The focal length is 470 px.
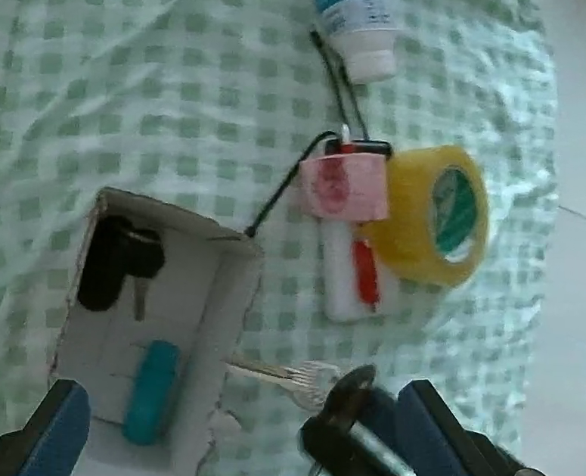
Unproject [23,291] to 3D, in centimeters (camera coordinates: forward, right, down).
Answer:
(27.8, -18.3, 3.5)

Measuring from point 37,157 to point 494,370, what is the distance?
19.08 inches

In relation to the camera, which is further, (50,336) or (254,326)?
(254,326)

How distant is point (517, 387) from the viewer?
489 mm

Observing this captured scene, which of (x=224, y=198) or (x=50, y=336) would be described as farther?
(x=224, y=198)

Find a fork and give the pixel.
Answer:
(281, 371)

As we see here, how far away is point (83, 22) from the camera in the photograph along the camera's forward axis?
287mm

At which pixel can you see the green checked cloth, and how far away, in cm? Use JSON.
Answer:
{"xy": [129, 48], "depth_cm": 30.2}

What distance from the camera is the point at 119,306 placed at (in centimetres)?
30.5

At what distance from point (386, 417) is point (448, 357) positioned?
28.5 centimetres

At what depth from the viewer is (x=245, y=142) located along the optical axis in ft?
1.131

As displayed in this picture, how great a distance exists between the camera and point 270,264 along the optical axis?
0.357 meters

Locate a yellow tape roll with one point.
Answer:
(441, 212)

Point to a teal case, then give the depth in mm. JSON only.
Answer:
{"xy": [153, 390], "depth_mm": 299}

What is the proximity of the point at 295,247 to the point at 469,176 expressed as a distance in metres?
0.163

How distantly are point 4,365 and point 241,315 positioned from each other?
17.9 cm

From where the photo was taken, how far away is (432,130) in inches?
16.57

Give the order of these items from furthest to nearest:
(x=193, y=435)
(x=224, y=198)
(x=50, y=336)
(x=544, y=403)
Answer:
(x=544, y=403), (x=224, y=198), (x=50, y=336), (x=193, y=435)

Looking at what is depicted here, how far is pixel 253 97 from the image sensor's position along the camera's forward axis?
34.5 centimetres

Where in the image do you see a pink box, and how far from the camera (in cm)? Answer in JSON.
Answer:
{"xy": [346, 185], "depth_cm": 30.7}

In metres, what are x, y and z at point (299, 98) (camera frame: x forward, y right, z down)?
(0.360, 0.006, -0.111)

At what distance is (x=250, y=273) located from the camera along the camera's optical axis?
0.262m

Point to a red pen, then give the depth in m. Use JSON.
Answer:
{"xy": [365, 269], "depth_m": 0.363}
